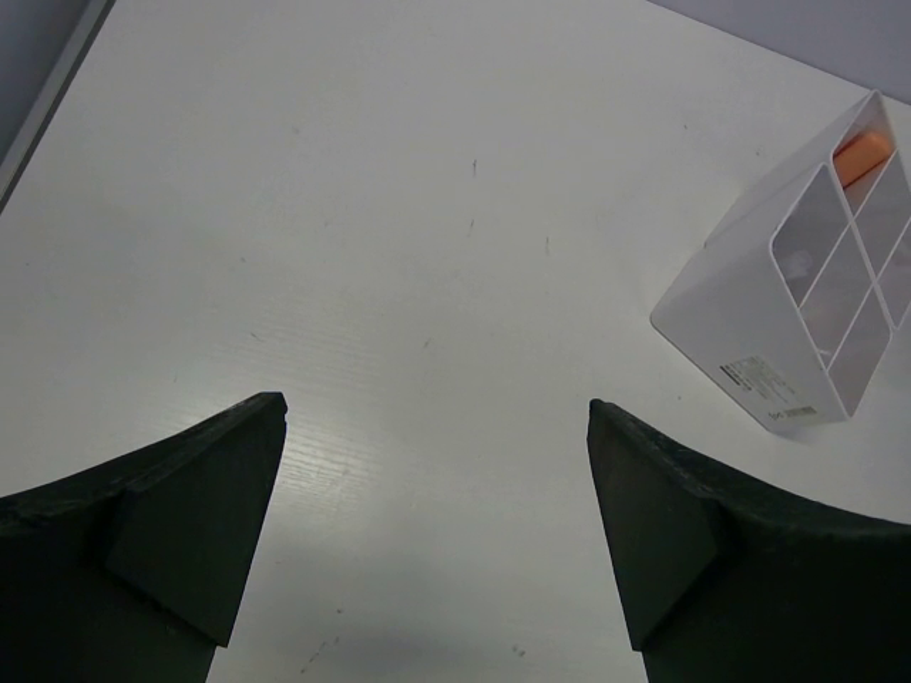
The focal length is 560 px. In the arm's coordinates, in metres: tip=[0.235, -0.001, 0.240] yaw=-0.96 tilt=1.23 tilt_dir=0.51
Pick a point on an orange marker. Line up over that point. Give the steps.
Orange marker: at (871, 148)
Spot straight below the gripper: (355, 486)
Gap right in the picture ≈ 0.356 m
Gap up in the picture ≈ 0.245 m
Picture right, in the arm's axes = (cos(yaw), sin(yaw)) = (cos(-0.96), sin(-0.96)) = (0.574, -0.819)
Picture up, in the arm's axes = (-sin(yaw), cos(yaw)) = (0.819, 0.574)
Move = gap right * picture right + gap up * picture up = 0.356 * (0.574, -0.819) + 0.245 * (0.819, 0.574) = (0.405, -0.151) m
New position = tip + move = (0.235, -0.001) + (0.405, -0.151) = (0.640, -0.152) m
Distance to move = sqrt(0.405^2 + (-0.151)^2) = 0.432 m
Lined up to begin with (within 0.02 m)? 0.432 >= 0.02, so no
